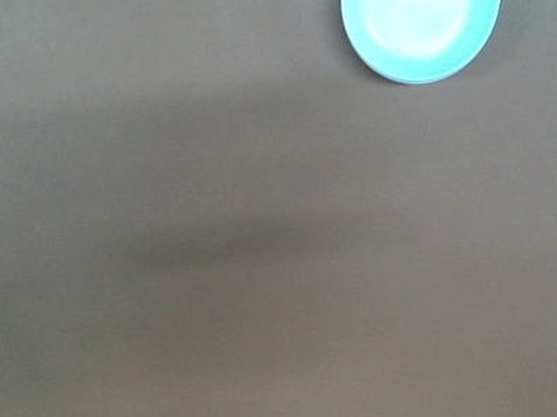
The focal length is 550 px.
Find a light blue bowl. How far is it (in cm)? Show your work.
Location: (419, 2)
Edge pixels: (341, 7), (498, 7)
Apparent size = 498 - 341 = 157 px
Real size ≈ 12.2 cm
Depth = focal length × real size / apparent size = 550 × 12.2 / 157 = 42.7 cm
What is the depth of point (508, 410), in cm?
61.7
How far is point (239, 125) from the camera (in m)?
0.490
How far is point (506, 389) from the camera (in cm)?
60.5
